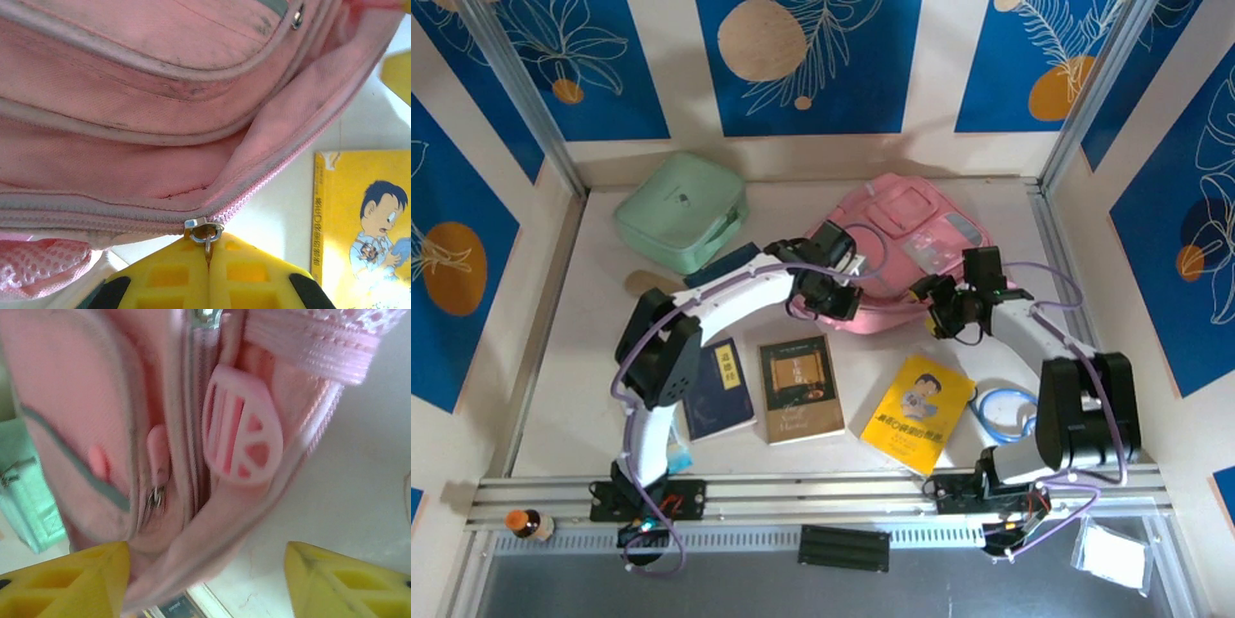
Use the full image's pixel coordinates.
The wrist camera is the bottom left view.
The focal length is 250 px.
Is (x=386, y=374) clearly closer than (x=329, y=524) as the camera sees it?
Yes

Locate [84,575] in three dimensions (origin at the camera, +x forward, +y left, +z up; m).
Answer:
(0.067, 0.032, -0.030)

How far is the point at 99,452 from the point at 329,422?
13.2 cm

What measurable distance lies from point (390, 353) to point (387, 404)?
1.9 cm

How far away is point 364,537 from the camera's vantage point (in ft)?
0.426

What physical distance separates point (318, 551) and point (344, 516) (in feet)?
0.204

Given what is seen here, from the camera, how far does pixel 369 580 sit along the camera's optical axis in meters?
0.069

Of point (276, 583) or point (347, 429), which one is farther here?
point (276, 583)

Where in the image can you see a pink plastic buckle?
(240, 425)

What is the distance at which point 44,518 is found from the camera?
46.1 cm

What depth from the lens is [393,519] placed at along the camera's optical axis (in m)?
0.117

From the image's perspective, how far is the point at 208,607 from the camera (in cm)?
28.1

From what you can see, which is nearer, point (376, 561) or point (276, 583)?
point (376, 561)

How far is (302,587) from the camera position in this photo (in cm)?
7.8

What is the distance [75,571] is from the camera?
0.071 m

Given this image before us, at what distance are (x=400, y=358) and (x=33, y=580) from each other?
0.139 m

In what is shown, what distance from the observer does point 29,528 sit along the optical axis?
0.444 metres

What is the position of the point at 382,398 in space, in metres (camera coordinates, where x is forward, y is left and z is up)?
(0.101, -0.072, 0.026)
